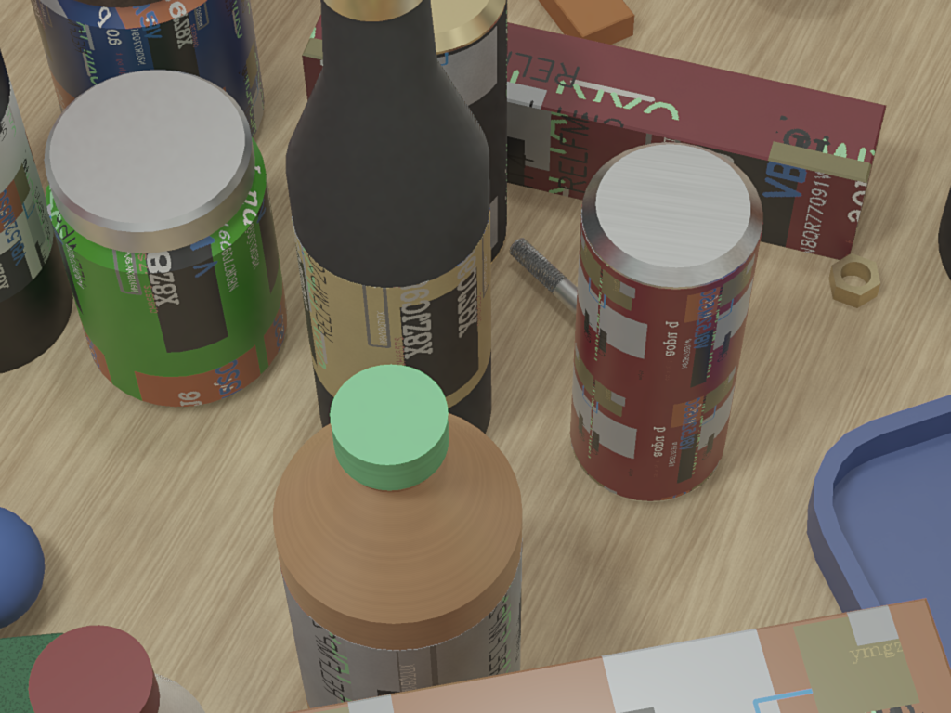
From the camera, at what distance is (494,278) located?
76.1cm

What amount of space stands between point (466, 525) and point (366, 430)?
0.043 metres

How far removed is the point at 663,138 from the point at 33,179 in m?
0.217

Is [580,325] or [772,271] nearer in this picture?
[580,325]

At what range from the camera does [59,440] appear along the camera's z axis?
72.5 cm

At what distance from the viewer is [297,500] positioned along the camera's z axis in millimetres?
565

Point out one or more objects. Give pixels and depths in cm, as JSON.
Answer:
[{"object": "bottle", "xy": [398, 544], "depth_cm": 54.8}, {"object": "jar", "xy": [167, 237], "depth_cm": 64.9}]

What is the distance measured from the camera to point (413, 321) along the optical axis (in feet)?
2.083

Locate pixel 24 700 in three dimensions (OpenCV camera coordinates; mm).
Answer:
(-138, 106, 644)

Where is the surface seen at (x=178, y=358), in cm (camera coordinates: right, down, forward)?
(-9.9, 0.1, 70.0)

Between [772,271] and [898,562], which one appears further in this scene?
[772,271]

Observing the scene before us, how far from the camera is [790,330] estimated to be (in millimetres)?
747

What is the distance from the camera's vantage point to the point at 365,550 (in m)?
0.550

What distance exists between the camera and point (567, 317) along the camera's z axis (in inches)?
29.57

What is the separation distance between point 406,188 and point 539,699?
0.189 m

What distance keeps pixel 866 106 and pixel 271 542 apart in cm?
25.8

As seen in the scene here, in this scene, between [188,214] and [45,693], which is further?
[188,214]

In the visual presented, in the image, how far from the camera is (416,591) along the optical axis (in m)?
0.554
